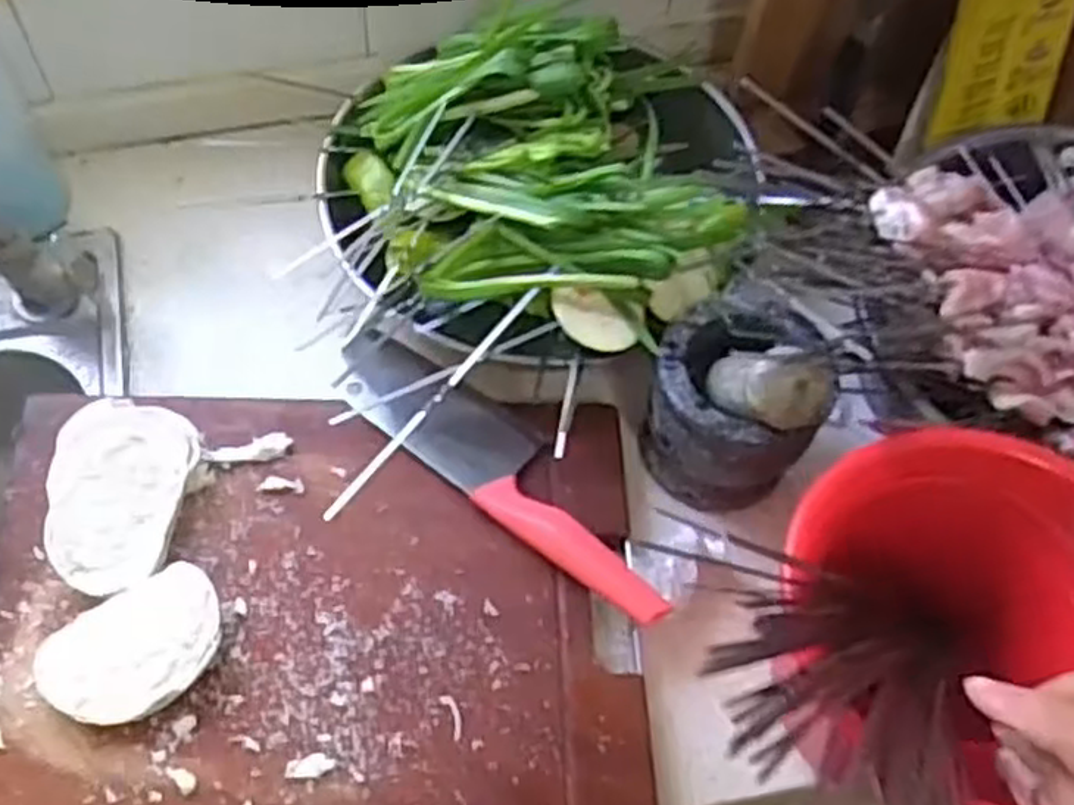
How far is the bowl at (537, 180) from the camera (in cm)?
66.9
